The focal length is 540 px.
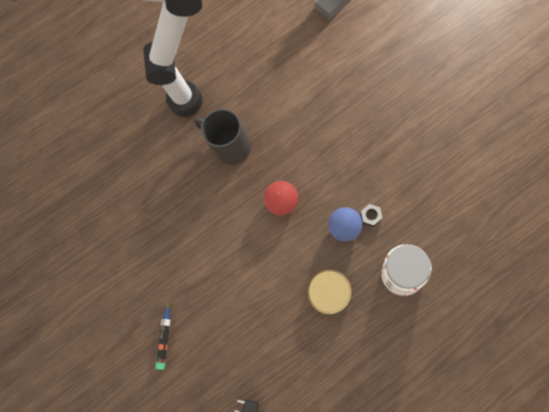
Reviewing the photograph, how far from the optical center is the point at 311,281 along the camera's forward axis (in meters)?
1.04

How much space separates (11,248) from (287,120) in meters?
0.65

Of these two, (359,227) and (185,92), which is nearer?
(359,227)

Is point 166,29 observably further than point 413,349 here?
No

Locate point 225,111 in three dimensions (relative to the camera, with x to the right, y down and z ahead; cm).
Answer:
(-9.6, -18.8, 107.8)

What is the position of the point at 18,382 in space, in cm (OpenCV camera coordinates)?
(-51.2, 35.4, 111.0)

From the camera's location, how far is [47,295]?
1148 millimetres

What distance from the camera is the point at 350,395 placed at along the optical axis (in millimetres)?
1011

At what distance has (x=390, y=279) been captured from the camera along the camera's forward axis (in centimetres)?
95.6

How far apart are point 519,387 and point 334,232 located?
0.44 metres

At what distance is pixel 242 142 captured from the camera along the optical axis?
1.09 metres

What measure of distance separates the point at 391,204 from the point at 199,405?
1.787 feet

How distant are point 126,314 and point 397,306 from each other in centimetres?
54.5

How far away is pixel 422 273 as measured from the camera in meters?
0.93

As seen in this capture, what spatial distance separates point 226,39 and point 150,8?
8.16 inches

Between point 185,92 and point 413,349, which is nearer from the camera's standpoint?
point 413,349

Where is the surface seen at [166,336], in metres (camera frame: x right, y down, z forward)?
(-0.212, 0.256, 1.075)

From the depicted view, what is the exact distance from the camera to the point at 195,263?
1119mm

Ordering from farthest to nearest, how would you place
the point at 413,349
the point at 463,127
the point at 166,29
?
the point at 463,127
the point at 413,349
the point at 166,29

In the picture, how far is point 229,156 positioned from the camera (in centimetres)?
111.1

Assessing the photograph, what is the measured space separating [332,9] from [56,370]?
956 mm

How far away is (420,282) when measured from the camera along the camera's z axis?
93.0 centimetres

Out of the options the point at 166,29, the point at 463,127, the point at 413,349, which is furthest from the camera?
the point at 463,127
